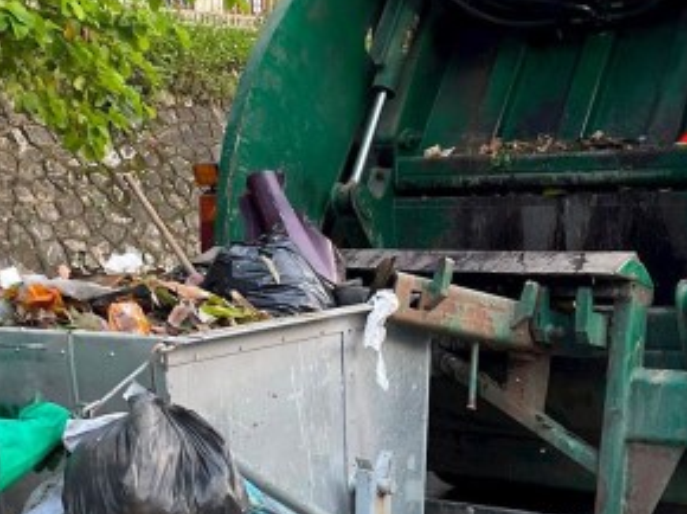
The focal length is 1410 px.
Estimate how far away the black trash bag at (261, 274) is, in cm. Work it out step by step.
Opposite edges: (212, 255), (334, 304)
Real size ≈ 30.1 cm
Apparent size = √((334 − 212)² + (304 − 255)²) = 131 px
Depth = focal length × real size / apparent size = 1410 × 30.1 / 131 = 324.0 cm
